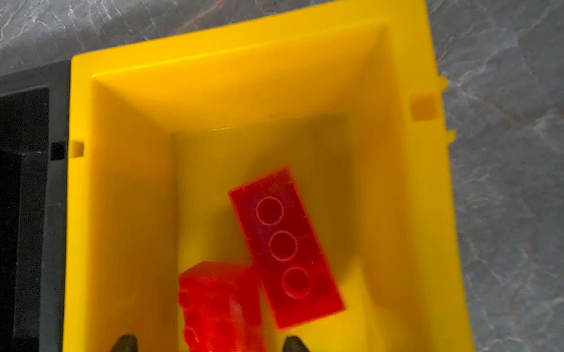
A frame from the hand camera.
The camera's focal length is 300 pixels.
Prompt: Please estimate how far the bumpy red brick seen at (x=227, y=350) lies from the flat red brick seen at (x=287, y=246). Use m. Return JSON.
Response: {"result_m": 0.049}

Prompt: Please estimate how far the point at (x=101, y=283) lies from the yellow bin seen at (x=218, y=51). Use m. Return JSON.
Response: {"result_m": 0.086}

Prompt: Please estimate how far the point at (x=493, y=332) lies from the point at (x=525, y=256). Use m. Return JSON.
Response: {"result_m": 0.034}

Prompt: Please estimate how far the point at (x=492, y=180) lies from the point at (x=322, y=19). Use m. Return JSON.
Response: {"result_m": 0.117}

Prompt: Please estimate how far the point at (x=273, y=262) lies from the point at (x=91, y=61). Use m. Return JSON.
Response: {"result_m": 0.110}

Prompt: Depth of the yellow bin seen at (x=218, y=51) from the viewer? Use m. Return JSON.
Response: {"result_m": 0.095}

